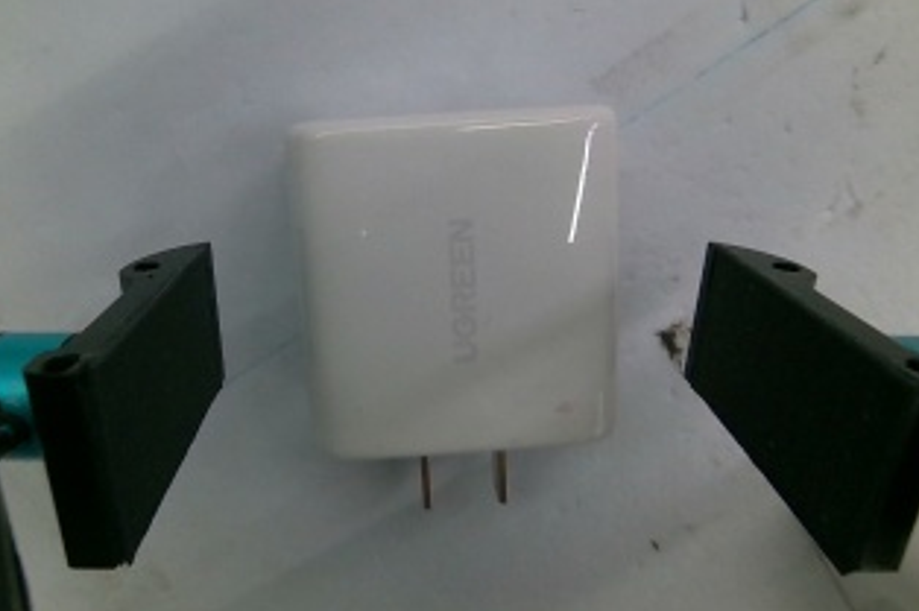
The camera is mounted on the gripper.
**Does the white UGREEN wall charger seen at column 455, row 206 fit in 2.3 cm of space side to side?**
nope

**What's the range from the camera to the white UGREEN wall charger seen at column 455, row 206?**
~0.085 m

